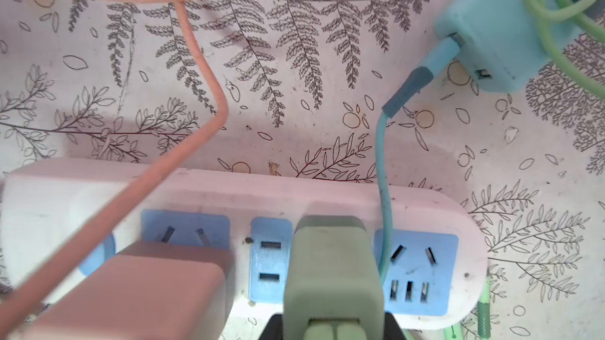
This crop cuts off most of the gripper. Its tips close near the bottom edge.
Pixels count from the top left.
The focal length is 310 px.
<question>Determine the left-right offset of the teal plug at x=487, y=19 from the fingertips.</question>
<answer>right by 0.059 m</answer>
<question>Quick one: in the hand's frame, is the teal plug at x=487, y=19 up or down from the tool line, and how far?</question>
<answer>up by 0.077 m</answer>
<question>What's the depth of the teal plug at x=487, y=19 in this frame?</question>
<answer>about 0.114 m</answer>
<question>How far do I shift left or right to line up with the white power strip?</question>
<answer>left by 0.101 m</answer>
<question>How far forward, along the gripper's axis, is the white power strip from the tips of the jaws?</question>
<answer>about 0.037 m</answer>
